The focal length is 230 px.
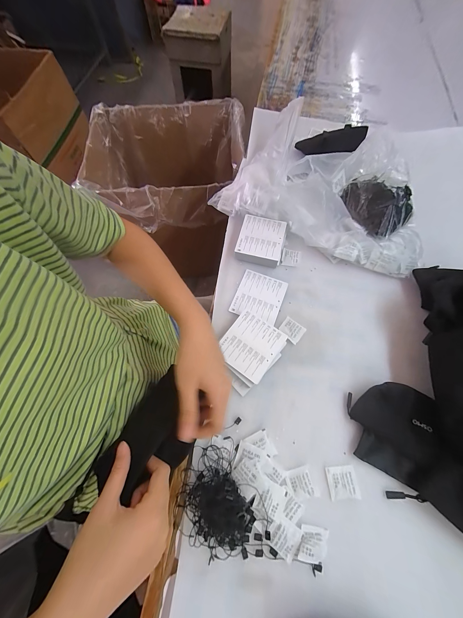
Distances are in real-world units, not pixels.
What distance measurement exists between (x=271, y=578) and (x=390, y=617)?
0.15 m

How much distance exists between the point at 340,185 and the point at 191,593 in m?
0.73

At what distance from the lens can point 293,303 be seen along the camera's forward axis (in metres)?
0.45

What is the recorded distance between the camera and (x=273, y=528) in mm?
312

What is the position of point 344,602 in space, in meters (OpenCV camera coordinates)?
(0.141, 0.365, 0.290)

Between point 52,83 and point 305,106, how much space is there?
52.79 inches

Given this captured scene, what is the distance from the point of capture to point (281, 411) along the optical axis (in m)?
0.38

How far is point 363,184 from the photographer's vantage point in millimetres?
494

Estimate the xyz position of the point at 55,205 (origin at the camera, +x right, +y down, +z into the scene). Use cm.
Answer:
(-18.2, -10.7, 23.5)

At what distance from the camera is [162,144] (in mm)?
1096

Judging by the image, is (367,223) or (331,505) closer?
(331,505)

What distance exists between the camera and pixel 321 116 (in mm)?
691

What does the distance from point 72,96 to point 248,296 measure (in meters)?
1.65

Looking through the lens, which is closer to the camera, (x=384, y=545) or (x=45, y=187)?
(x=45, y=187)

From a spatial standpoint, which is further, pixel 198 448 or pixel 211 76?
pixel 211 76

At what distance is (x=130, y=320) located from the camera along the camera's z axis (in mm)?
388

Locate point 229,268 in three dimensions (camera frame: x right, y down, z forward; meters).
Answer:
(-0.003, -0.085, 0.480)

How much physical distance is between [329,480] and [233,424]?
0.16 metres

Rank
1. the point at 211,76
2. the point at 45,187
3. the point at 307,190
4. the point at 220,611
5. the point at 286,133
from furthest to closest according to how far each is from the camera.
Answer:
the point at 211,76 > the point at 286,133 > the point at 307,190 > the point at 220,611 > the point at 45,187

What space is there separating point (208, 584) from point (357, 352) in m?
0.40

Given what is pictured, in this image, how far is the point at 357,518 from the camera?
1.059 feet

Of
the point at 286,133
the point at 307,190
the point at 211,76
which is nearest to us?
the point at 307,190

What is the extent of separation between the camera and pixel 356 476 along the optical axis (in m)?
0.34
